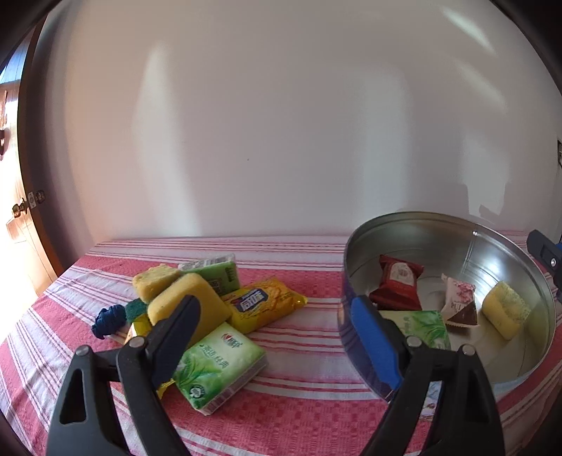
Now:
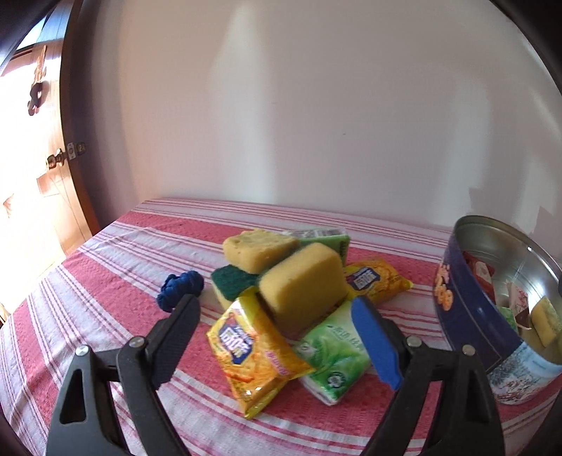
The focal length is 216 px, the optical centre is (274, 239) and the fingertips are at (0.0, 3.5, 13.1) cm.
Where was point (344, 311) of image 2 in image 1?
[219, 332]
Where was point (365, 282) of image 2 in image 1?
[251, 304]
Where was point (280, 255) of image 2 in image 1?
[162, 286]
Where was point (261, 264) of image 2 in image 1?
[148, 295]
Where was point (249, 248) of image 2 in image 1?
[141, 283]
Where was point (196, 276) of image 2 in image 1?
[120, 308]
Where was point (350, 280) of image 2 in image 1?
[237, 303]
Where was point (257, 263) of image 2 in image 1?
[145, 295]
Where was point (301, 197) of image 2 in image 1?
[221, 226]
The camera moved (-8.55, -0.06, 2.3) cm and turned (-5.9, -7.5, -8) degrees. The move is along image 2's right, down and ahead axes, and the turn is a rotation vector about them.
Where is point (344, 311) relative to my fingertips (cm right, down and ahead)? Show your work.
Same point in image 1: (219, 332)
Lens distortion: too large to triangulate
Depth by eye ≈ 14.8 cm
Right of the camera ≈ 5.2 cm
Down from the camera ≈ 5.4 cm
From the fingertips = (right, down, depth) - fingertips = (5.2, 5.4, 14.8) - (0.0, 3.5, 13.1) = (5.2, 1.9, 1.7) cm
If I closed now, would that point be between the fingertips? no
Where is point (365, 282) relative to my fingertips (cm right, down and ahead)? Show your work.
Same point in image 1: (251, 304)
Lens distortion: too large to triangulate
Depth by eye ≈ 18.2 cm
Right of the camera ≈ 8.2 cm
Down from the camera ≈ 4.0 cm
From the fingertips = (right, down, depth) - fingertips = (8.2, 4.0, 18.2) - (0.0, 3.5, 13.1) = (8.2, 0.5, 5.1) cm
If I closed now, would that point be between the fingertips? no
